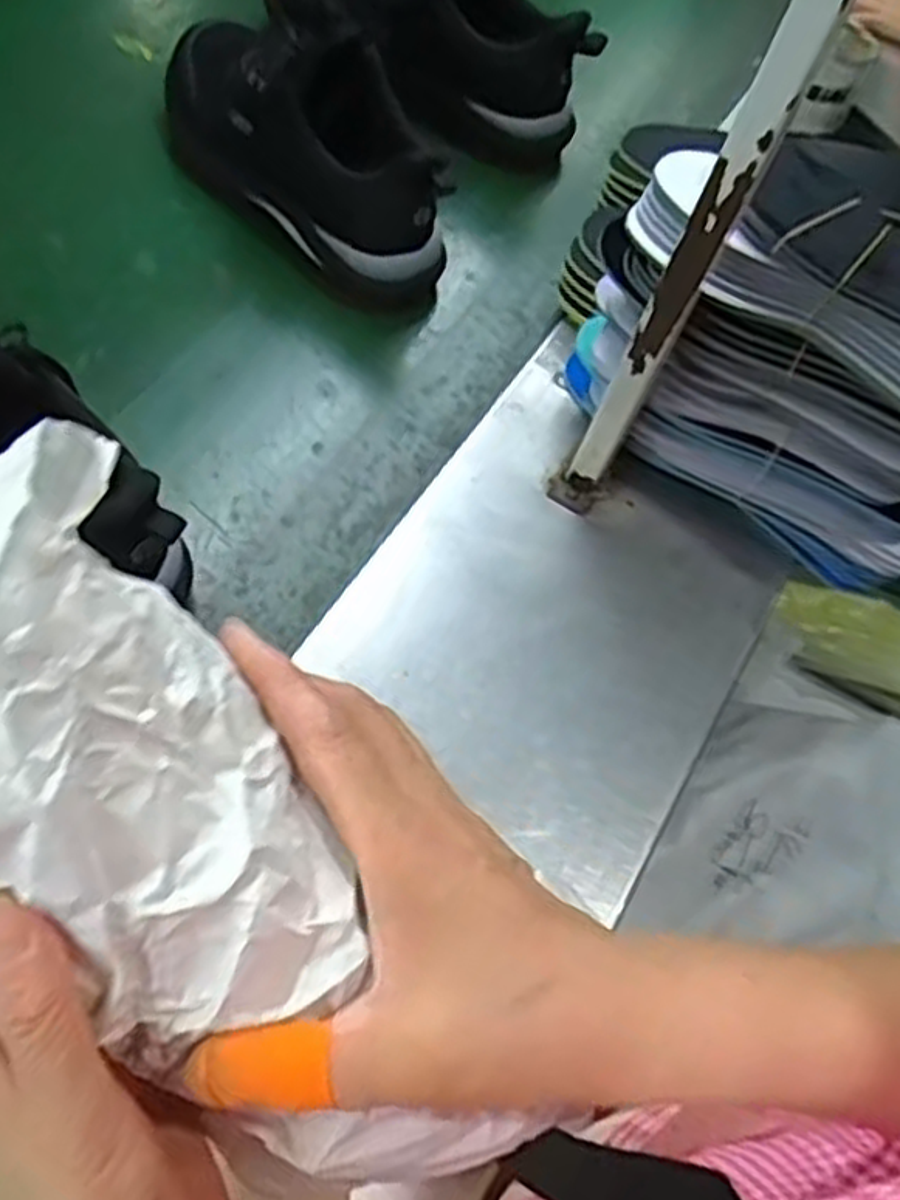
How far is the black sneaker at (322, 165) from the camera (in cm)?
81.7
